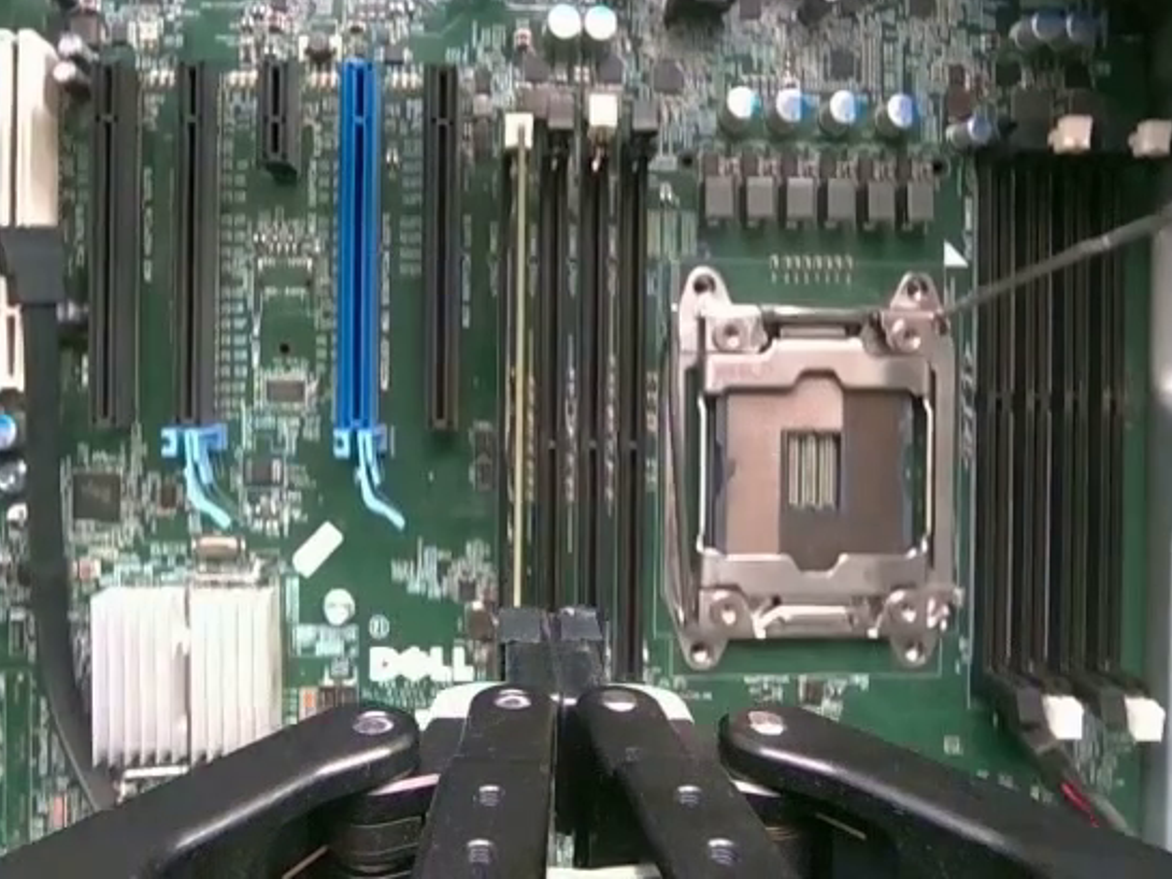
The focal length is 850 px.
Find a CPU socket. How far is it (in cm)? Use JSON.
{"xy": [803, 418], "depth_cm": 21.6}
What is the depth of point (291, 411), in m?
0.215
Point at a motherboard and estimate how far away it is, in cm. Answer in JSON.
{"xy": [517, 261], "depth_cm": 21.4}
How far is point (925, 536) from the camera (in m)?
0.216
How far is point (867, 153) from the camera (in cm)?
21.9
